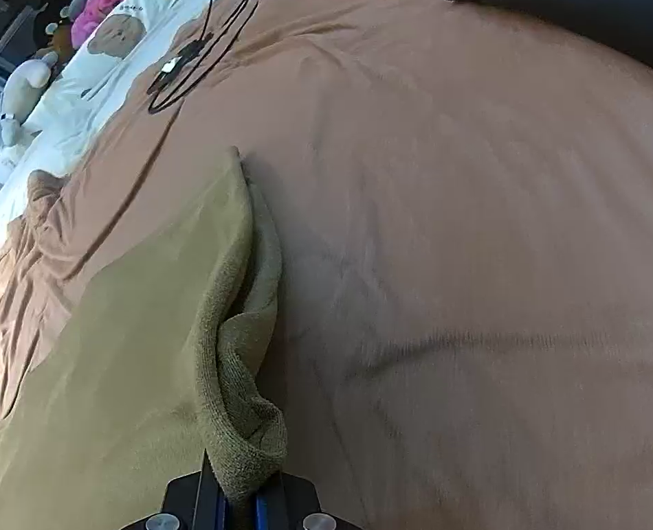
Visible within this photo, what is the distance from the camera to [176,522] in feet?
0.23

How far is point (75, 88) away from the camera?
125.5 cm

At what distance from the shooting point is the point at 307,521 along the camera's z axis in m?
0.07

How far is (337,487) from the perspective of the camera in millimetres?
143

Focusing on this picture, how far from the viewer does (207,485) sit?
0.09 m

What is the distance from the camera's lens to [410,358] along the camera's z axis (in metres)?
0.16
